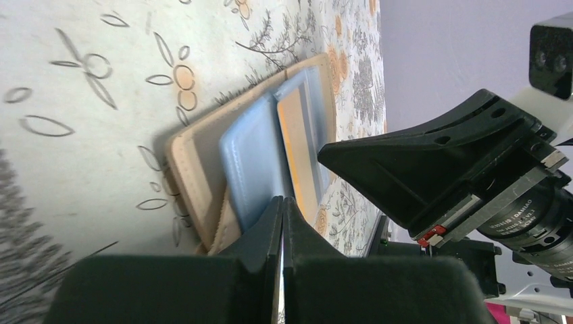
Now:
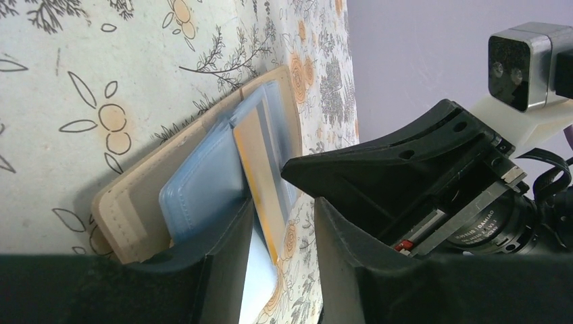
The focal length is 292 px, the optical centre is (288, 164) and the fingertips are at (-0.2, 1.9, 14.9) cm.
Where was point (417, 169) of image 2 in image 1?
[452, 155]
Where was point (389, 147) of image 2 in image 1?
[424, 134]
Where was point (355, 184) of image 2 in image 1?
[389, 169]
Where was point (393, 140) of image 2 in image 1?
[428, 128]
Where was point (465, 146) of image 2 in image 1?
[504, 131]
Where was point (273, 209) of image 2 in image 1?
[308, 190]
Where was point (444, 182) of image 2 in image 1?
[481, 168]
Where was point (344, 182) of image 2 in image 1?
[378, 167]
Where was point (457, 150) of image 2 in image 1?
[494, 136]
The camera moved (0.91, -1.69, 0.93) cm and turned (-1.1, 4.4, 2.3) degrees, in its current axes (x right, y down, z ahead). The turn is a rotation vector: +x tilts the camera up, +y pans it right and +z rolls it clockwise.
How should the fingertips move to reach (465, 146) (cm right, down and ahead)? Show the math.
Same point in image 1: (504, 131)
Lens distortion: small
Corrected for the turn = (504, 131) rotated by (1.1, -4.4, -2.3) degrees = (470, 119)
Parallax in y = 119 − 146 = -27 px
Pixels from centre = 119 − 164 = -45 px
Depth = (focal length × move down − pixels from centre × move ahead) / parallax = (292 × (-1.69) − (-45) × 0.93) / (-27) = (-493.48 − (-41.85)) / (-27) = -451.63 / (-27) = 16.7 cm
Right of the camera ≈ 10.3 cm
Down from the camera ≈ -1.1 cm
From the fingertips = (right, down, depth) − fingertips = (10.3, -1.1, 16.7) − (-0.2, 1.9, 14.9) = (10.5, -3.0, 1.8) cm
Would the fingertips close on that exact spot? no
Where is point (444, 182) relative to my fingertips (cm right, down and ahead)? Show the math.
Same point in image 1: (481, 168)
Lens distortion: small
Corrected for the turn = (481, 168) rotated by (1.1, -4.4, -2.3) degrees = (450, 155)
Parallax in y = 155 − 182 = -27 px
Pixels from centre = 155 − 164 = -9 px
Depth = (focal length × move down − pixels from centre × move ahead) / parallax = (292 × (-1.69) − (-9) × 0.93) / (-27) = (-493.48 − (-8.37)) / (-27) = -485.11 / (-27) = 18.0 cm
Right of the camera ≈ 9.8 cm
Down from the camera ≈ 1.1 cm
From the fingertips = (right, down, depth) − fingertips = (9.8, 1.1, 18.0) − (-0.2, 1.9, 14.9) = (10.0, -0.8, 3.1) cm
Would the fingertips close on that exact spot? no
